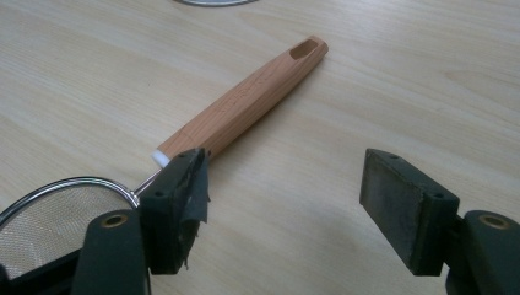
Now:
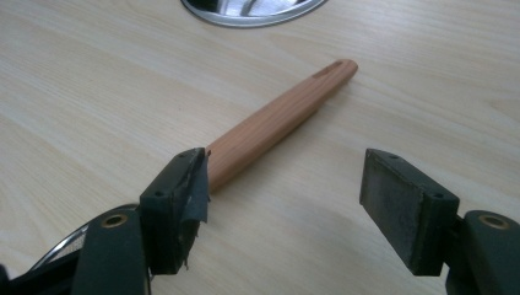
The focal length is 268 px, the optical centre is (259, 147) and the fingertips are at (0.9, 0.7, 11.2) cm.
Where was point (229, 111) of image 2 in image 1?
[200, 86]
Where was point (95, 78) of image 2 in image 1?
[61, 55]
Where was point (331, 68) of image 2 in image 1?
[307, 48]
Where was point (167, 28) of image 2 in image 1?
[137, 7]
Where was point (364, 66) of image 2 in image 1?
[331, 42]
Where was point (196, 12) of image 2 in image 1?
out of view
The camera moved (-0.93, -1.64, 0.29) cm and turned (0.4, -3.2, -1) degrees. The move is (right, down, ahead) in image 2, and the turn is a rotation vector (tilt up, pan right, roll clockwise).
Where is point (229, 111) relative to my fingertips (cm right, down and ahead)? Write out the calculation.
In image 1: (200, 86)
Lens distortion: small
Without the rotation = (200, 86) rotated by (-0.4, 3.2, 1) degrees = (217, 88)
Disparity in y = 88 − 111 = -23 px
Pixels from centre = 88 − 147 = -59 px
Depth = (focal length × move down − pixels from centre × move ahead) ÷ disparity = (268 × (-1.64) − (-59) × 0.29) ÷ (-23) = (-439.52 − (-17.11)) ÷ (-23) = -422.41 ÷ (-23) = 18.4 cm
Right of the camera = (x − centre x) × depth ÷ focal length = (229 − 259) × 18.4 ÷ 268 = -2.1 cm
Down from the camera = (y − centre y) × depth ÷ focal length = (111 − 147) × 18.4 ÷ 268 = -2.5 cm
From the fingertips = (right, down, depth) − fingertips = (-2.1, -2.5, 18.4) − (0.9, 0.7, 11.2) = (-3.0, -3.2, 7.2) cm
Would closing now pinch that exact spot? no
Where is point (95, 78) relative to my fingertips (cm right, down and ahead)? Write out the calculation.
In image 1: (61, 55)
Lens distortion: small
Without the rotation = (61, 55) rotated by (-0.4, 3.2, 1) degrees = (85, 57)
Disparity in y = 57 − 78 = -21 px
Pixels from centre = 57 − 147 = -90 px
Depth = (focal length × move down − pixels from centre × move ahead) ÷ disparity = (268 × (-1.64) − (-90) × 0.29) ÷ (-21) = (-439.52 − (-26.1)) ÷ (-21) = -413.42 ÷ (-21) = 19.7 cm
Right of the camera = (x − centre x) × depth ÷ focal length = (95 − 259) × 19.7 ÷ 268 = -12.1 cm
Down from the camera = (y − centre y) × depth ÷ focal length = (78 − 147) × 19.7 ÷ 268 = -5.1 cm
From the fingertips = (right, down, depth) − fingertips = (-12.1, -5.1, 19.7) − (0.9, 0.7, 11.2) = (-13.0, -5.8, 8.5) cm
Would closing now pinch that exact spot? no
